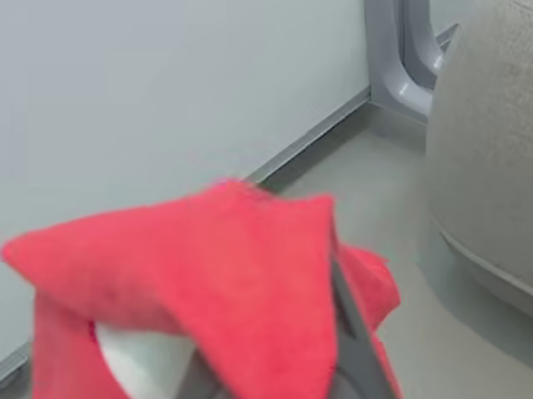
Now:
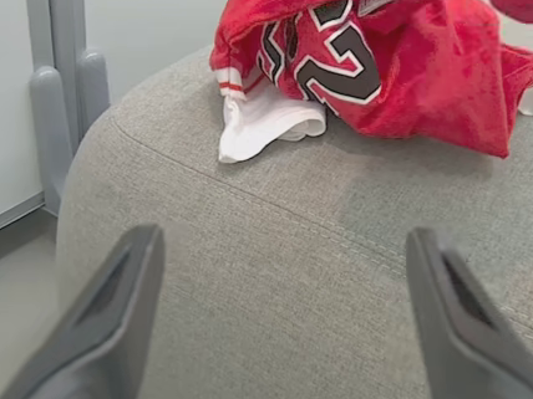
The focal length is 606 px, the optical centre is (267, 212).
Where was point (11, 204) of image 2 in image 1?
[343, 100]
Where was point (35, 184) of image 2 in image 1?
[364, 78]
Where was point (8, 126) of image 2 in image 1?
[342, 24]
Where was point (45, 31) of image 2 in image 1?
out of view
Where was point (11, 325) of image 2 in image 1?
[355, 213]
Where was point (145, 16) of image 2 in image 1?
out of view
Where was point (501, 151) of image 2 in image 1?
out of view
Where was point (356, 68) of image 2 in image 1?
out of view
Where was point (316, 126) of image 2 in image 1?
out of view
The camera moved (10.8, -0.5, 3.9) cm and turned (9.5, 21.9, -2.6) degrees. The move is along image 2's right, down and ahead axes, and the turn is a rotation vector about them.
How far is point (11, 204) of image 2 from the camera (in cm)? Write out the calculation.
In image 1: (343, 100)
Lens distortion: small
Without the rotation = (343, 100) rotated by (-9.5, -21.9, 2.6) degrees = (110, 200)
Parallax in x = 110 - 11 = 99 px
Pixels from centre = 110 - 267 = -157 px
Depth = (focal length * move right - pixels from centre * move ahead) / parallax = (606 * 10.8 - (-157) * 3.9) / 99 = (6544.8 - (-612.3)) / 99 = 7157.1 / 99 = 72.3 cm
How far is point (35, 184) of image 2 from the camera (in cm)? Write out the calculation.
In image 1: (364, 78)
Lens distortion: small
Without the rotation = (364, 78) rotated by (-9.5, -21.9, 2.6) degrees = (133, 180)
Parallax in x = 133 - 35 = 98 px
Pixels from centre = 133 - 267 = -134 px
Depth = (focal length * move right - pixels from centre * move ahead) / parallax = (606 * 10.8 - (-134) * 3.9) / 98 = (6544.8 - (-522.6)) / 98 = 7067.4 / 98 = 72.1 cm
